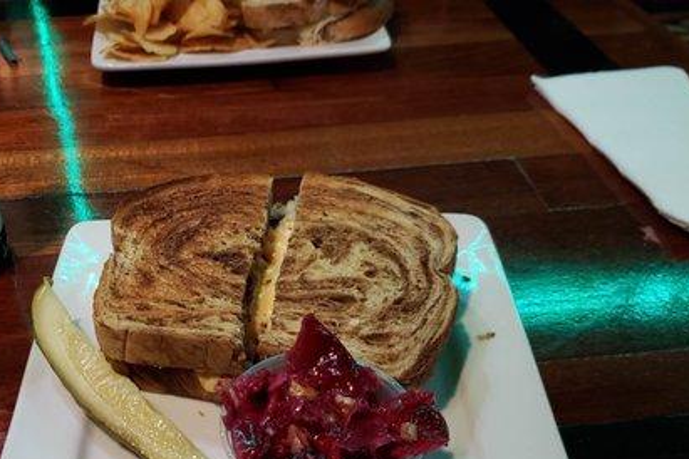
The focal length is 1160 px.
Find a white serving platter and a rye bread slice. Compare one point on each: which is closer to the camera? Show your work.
White serving platter: at (240, 57), depth ≈ 75.6 cm
Rye bread slice: at (181, 273), depth ≈ 54.7 cm
Compare the depths: 54.7 < 75.6
Closer: rye bread slice
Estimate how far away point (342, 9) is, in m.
0.761
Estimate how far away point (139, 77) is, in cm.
77.0
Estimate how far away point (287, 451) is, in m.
0.451
